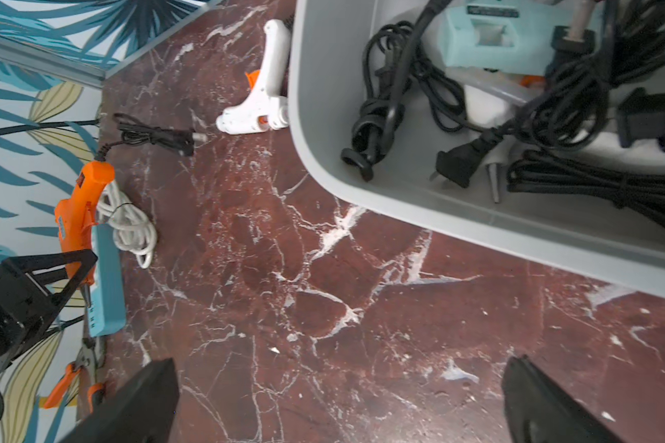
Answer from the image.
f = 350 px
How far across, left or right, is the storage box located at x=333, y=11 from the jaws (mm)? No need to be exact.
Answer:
Left by 5mm.
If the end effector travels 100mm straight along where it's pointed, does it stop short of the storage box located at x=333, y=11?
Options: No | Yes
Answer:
Yes
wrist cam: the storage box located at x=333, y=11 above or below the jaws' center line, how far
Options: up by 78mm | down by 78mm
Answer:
up by 78mm
